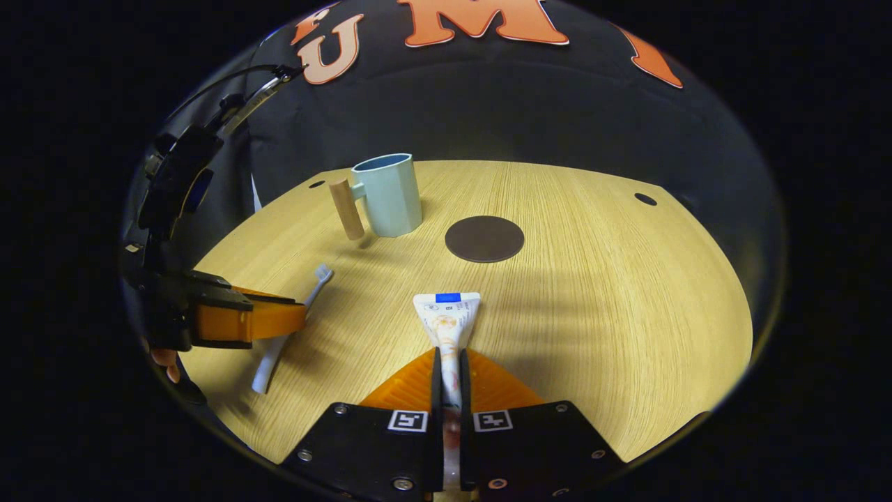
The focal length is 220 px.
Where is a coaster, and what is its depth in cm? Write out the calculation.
Pixel: (484, 238)
Opposite edges: (444, 239), (525, 239)
Size in pixels = 525 - 444 = 81 px
Real size ≈ 9.3 cm
Distance from the camera = focal length · real size / size in pixels = 220 · 9.3 / 81 = 25.3 cm
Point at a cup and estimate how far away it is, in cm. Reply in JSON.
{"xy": [387, 195], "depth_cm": 23.4}
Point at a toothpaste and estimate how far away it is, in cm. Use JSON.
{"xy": [447, 317], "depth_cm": 15.1}
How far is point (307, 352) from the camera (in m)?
0.155
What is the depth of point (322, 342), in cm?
16.4
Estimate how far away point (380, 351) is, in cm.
15.7
